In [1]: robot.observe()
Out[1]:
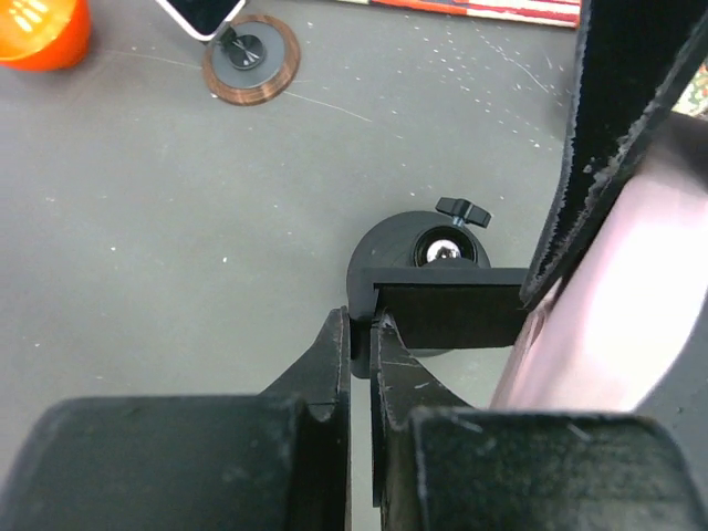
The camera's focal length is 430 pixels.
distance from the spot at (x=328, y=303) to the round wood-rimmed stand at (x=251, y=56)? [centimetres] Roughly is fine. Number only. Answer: 24
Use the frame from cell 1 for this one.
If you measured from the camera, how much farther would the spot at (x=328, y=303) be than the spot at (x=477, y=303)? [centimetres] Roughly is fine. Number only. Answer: 21
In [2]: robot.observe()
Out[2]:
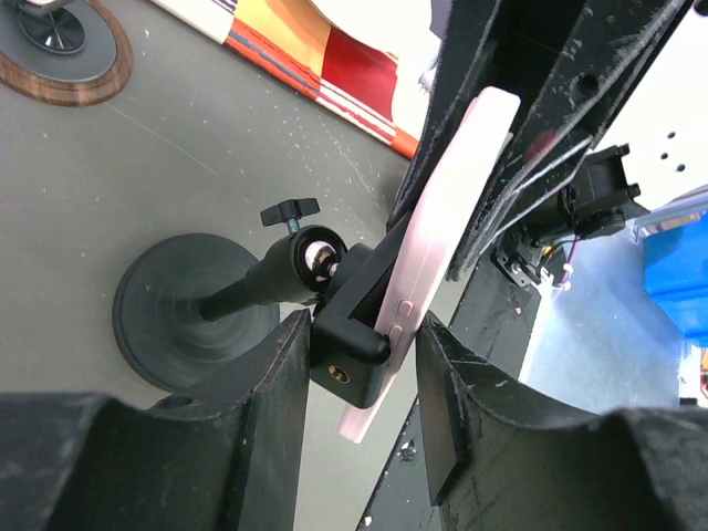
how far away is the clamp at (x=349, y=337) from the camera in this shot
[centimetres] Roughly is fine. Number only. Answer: 12
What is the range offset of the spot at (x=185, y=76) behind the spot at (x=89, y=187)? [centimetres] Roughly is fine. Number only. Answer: 6
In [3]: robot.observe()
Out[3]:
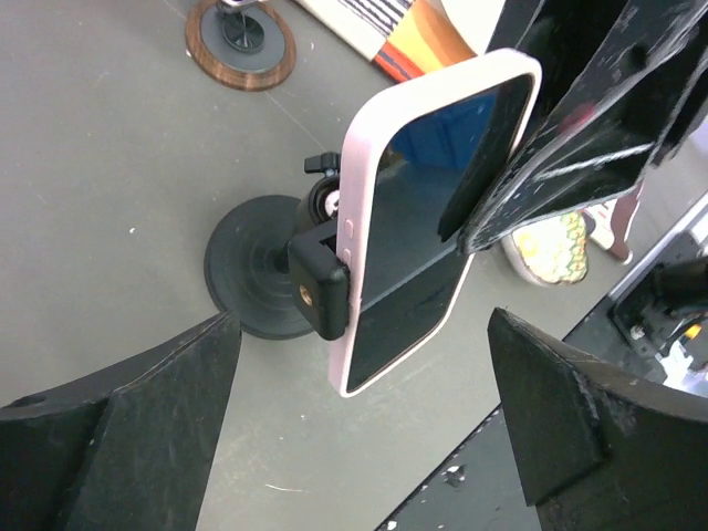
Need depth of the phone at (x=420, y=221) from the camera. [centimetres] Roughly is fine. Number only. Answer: 14
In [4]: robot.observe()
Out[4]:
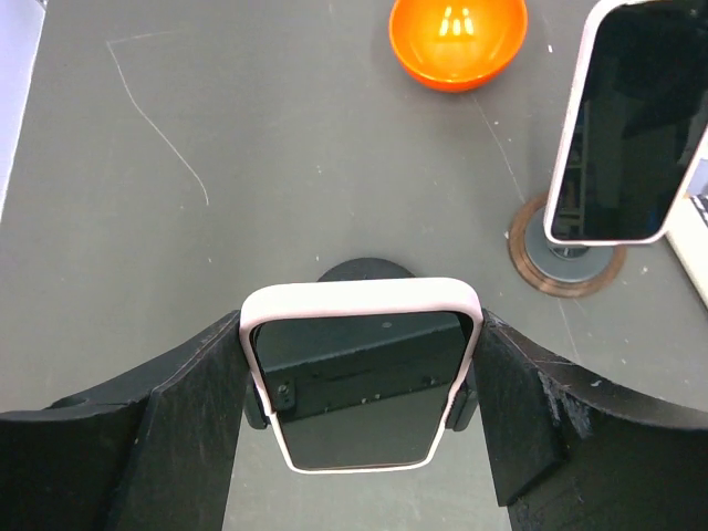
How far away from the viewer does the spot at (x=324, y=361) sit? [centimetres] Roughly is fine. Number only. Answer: 14
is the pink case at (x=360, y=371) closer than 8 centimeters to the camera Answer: No
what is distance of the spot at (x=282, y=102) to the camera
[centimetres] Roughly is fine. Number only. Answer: 43
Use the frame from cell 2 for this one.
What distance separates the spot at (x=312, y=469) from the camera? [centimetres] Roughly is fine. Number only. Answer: 33
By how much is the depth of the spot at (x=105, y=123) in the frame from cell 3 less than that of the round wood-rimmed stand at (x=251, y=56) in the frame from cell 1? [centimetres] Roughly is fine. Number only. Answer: 7
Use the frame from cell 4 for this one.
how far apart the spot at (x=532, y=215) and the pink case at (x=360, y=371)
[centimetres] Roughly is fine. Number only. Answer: 28
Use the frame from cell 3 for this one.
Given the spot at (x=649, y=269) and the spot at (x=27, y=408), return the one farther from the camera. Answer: spot at (x=649, y=269)
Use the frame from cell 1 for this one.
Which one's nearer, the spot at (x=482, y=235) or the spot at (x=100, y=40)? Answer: spot at (x=482, y=235)
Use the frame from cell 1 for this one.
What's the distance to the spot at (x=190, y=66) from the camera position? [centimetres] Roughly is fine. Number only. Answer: 41
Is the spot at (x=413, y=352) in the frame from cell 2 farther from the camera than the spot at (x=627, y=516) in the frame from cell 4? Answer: Yes
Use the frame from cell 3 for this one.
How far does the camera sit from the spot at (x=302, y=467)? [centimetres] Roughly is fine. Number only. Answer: 32
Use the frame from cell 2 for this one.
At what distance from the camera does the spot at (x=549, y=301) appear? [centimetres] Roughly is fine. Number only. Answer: 57
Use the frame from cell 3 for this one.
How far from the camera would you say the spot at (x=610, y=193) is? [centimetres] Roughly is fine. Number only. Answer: 18
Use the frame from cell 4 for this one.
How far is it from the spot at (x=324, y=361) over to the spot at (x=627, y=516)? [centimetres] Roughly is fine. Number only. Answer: 10
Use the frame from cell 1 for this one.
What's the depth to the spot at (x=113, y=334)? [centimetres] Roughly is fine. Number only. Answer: 37
